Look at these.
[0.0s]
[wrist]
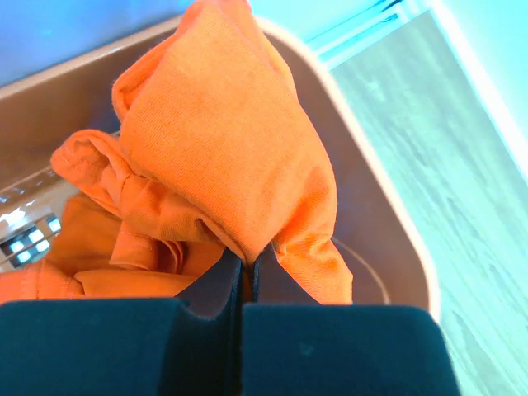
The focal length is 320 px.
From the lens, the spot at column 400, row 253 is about 0.22 m away.
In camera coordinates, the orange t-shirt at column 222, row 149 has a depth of 0.11 m.
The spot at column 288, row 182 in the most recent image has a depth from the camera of 0.12 m.
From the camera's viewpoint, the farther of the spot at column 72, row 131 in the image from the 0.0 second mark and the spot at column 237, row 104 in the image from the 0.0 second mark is the spot at column 72, row 131 in the image from the 0.0 second mark.
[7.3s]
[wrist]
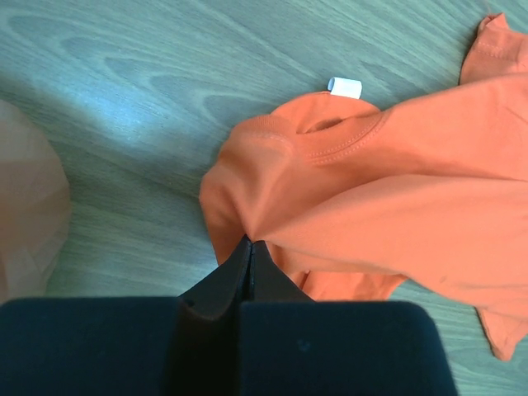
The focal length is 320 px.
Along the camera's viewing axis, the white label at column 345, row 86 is 0.24 m out.
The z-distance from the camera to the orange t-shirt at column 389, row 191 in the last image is 0.24 m.
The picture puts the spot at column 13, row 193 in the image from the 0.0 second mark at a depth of 0.25 m.
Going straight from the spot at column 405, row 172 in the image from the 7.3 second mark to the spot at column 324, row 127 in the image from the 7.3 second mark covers 0.08 m.
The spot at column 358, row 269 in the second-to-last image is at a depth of 0.28 m.
